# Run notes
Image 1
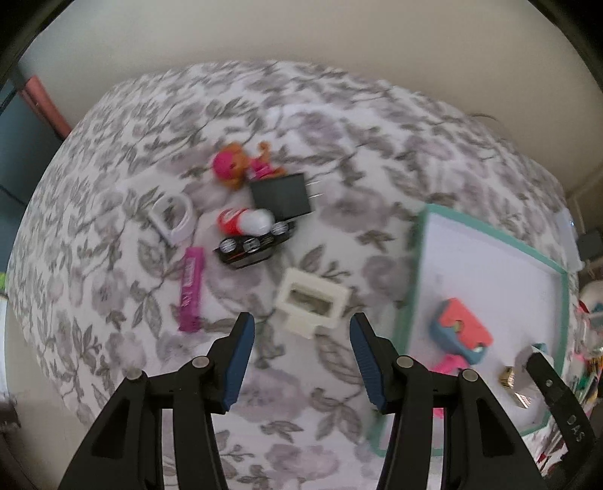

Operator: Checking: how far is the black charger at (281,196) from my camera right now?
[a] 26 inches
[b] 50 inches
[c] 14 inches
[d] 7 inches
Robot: d
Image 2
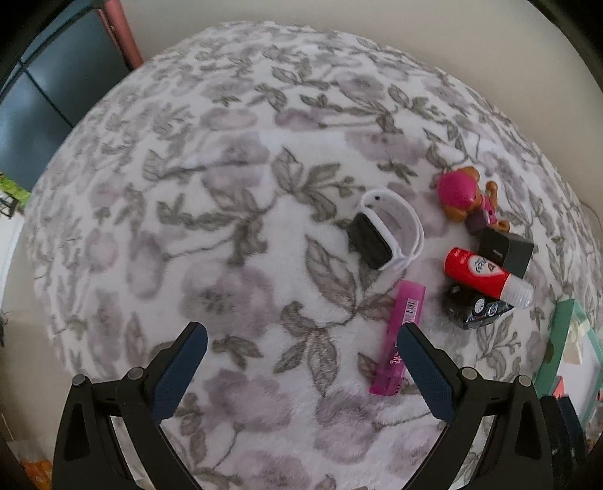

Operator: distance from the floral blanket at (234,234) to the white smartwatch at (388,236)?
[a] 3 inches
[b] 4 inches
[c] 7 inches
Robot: b
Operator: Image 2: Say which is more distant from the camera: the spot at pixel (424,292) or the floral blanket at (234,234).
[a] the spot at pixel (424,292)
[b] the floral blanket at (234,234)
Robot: b
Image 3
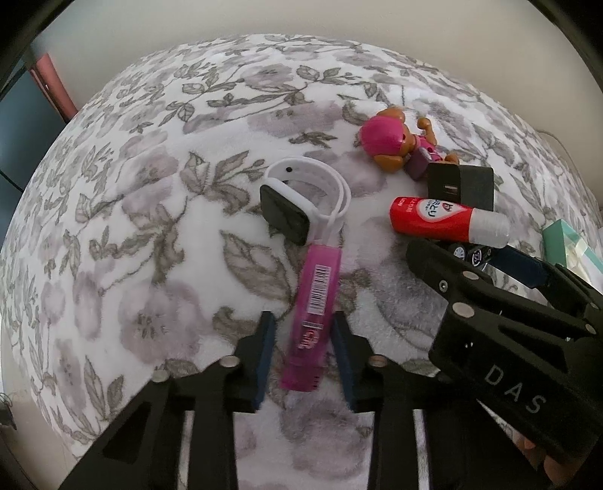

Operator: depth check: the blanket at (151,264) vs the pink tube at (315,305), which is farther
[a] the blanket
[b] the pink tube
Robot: a
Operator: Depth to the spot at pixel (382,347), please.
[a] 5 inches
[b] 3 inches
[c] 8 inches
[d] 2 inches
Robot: a
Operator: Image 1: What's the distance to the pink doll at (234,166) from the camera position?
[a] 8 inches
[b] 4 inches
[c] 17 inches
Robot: a
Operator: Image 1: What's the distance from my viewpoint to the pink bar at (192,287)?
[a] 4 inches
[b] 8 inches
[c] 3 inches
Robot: b
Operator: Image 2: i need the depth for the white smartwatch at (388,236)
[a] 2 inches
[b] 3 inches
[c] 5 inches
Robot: c
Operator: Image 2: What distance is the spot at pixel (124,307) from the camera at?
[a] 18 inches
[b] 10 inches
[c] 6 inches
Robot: c
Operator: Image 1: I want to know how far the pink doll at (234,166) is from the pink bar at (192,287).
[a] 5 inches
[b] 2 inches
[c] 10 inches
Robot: a
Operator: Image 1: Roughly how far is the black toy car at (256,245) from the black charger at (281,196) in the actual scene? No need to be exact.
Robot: 2 inches.
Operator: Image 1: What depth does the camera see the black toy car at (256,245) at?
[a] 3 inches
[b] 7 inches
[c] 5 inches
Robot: b
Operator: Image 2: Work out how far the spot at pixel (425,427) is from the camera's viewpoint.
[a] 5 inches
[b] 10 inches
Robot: a
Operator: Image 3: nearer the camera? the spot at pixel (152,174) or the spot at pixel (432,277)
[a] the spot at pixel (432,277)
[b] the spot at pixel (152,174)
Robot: a
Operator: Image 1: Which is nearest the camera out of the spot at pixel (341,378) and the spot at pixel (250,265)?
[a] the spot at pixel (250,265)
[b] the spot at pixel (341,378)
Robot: b
